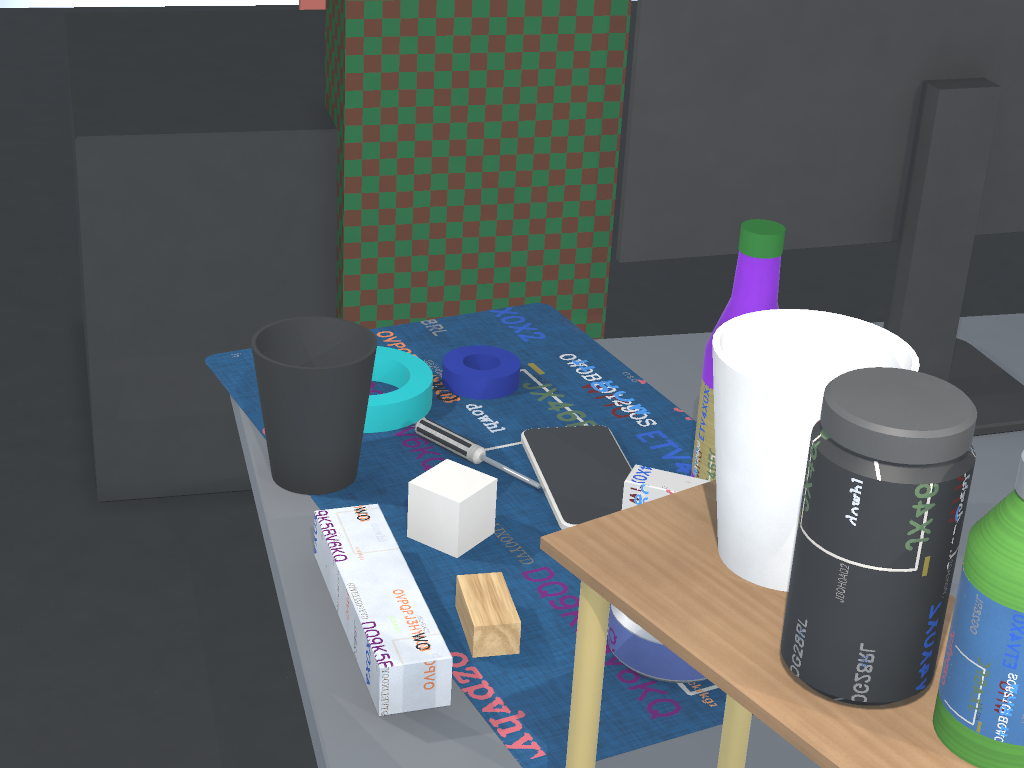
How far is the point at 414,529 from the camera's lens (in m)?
1.223

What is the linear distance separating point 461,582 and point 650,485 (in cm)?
14.2

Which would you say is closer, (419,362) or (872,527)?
(872,527)

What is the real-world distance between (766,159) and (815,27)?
0.106m

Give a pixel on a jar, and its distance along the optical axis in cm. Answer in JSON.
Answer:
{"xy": [878, 534], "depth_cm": 64.8}

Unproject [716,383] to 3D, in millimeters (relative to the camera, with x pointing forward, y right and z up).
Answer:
(743, 88, 0)

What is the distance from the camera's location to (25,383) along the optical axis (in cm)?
310.5

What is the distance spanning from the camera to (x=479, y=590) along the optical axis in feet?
3.704

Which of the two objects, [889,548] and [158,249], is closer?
[889,548]

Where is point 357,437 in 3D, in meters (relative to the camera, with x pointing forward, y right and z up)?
(1.272, -0.114, -0.039)

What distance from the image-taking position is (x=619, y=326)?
346.5cm

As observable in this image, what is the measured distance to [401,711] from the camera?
3.430 feet

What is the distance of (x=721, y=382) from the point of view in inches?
28.96

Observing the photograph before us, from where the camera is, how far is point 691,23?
126.2 centimetres

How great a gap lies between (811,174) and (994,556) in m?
0.760

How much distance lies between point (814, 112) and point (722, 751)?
59.8 cm

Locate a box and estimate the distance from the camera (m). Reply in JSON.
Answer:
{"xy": [382, 611], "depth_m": 1.079}

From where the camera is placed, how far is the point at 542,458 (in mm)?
1327

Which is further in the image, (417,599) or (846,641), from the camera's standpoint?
(417,599)
